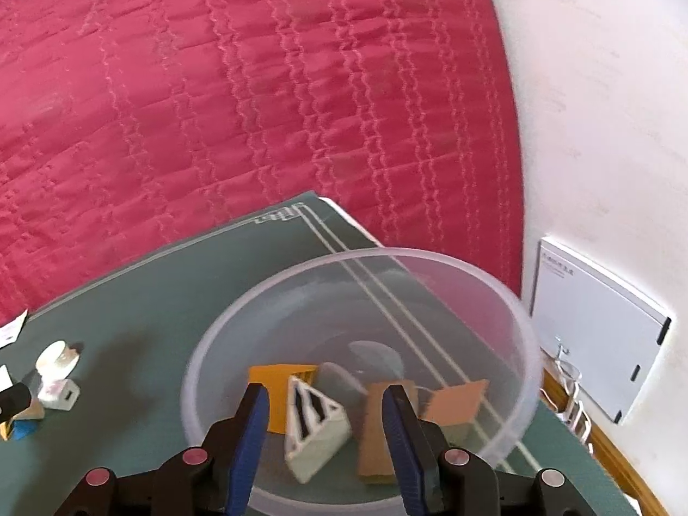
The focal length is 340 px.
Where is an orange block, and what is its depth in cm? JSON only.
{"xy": [272, 377], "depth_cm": 20.2}
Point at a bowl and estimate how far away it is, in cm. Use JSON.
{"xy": [429, 318], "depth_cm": 25.2}
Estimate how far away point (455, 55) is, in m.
0.50
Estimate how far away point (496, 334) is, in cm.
20.7
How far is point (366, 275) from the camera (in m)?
0.29
